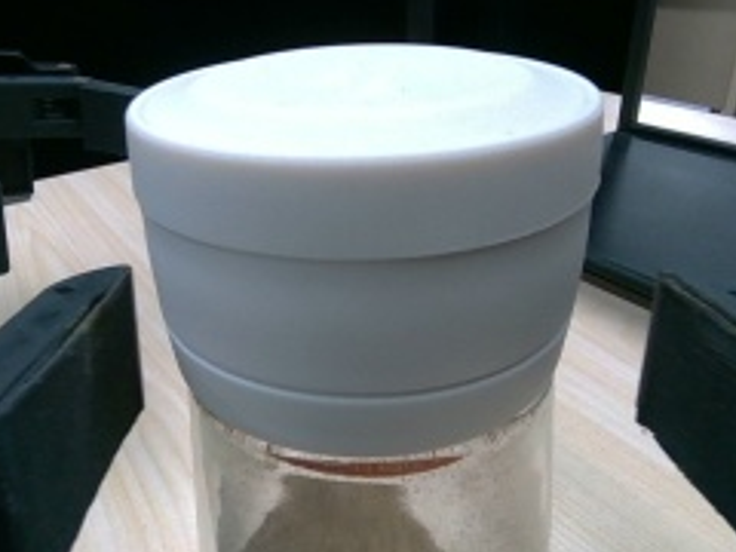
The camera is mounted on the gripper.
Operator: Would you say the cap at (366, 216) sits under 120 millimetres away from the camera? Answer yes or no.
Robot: Yes.
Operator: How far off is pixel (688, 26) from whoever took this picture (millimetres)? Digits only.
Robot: 1644
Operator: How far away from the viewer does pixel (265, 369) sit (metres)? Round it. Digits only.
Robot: 0.06
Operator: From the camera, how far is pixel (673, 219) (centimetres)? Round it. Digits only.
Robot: 35
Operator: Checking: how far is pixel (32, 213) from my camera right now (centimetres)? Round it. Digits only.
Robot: 40
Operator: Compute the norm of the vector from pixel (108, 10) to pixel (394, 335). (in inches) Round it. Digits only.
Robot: 49
